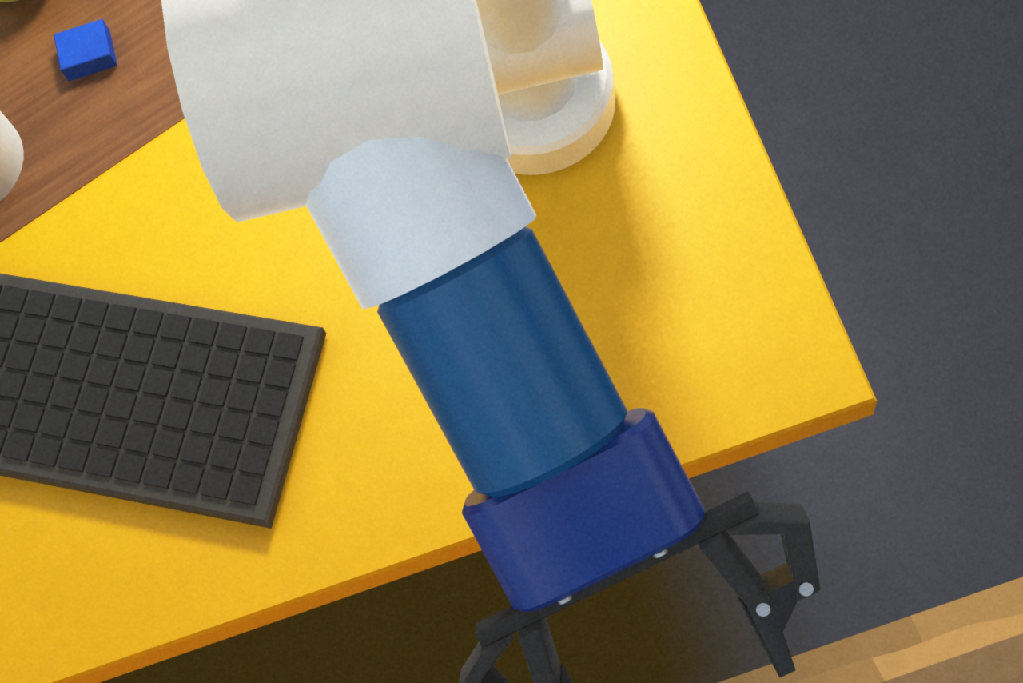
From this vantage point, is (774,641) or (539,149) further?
(539,149)

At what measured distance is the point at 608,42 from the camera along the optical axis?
3.438ft

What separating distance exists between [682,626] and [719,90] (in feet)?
2.552

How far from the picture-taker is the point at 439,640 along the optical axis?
1672mm

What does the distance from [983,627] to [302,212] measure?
22.49 inches

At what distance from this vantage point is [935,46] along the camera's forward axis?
1861 millimetres

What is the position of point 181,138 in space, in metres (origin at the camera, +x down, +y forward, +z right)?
(-0.138, 1.061, -0.225)

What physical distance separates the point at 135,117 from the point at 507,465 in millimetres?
678

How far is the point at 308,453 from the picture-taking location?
0.966 meters

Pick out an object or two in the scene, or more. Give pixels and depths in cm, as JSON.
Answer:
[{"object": "block", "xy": [85, 49], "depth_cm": 107.8}]

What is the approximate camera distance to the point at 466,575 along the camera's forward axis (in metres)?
1.694

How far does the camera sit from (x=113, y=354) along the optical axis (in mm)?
987

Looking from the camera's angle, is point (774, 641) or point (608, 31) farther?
point (608, 31)

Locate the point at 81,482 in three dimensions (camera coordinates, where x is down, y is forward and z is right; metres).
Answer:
(0.087, 0.961, -0.265)

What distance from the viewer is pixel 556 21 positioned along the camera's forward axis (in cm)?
89.7

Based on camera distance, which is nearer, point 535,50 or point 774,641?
point 774,641

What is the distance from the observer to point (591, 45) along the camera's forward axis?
0.913 meters

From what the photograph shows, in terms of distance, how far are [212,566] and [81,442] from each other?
116mm
